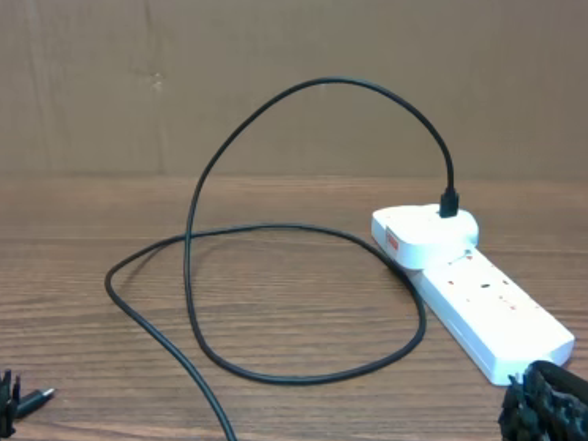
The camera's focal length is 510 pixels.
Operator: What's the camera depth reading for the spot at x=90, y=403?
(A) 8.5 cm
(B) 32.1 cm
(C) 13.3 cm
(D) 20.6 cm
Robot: B
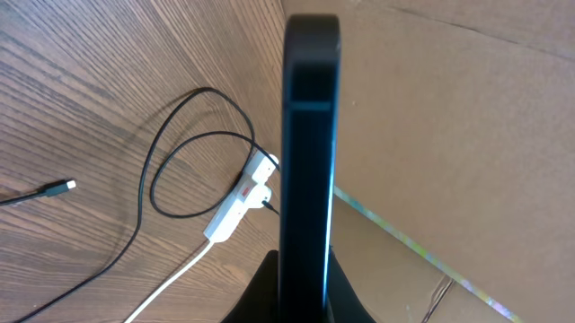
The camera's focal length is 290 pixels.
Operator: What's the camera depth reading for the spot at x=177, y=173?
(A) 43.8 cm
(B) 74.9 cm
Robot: A
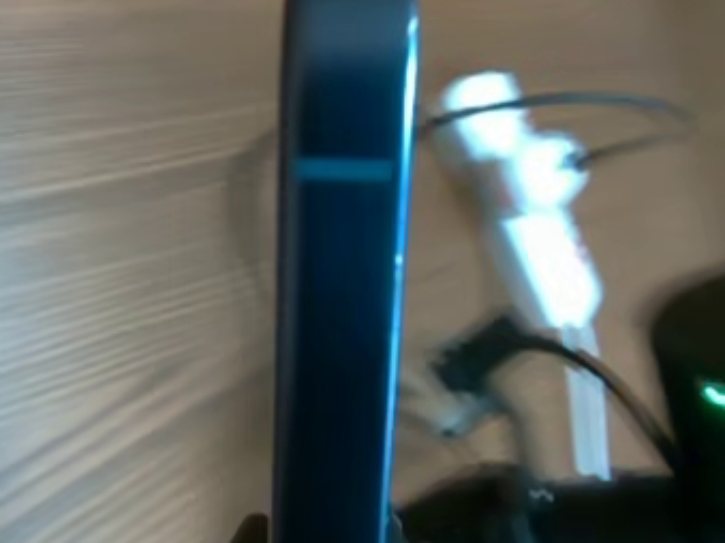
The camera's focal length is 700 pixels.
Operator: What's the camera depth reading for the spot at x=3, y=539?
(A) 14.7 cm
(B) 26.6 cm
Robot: B
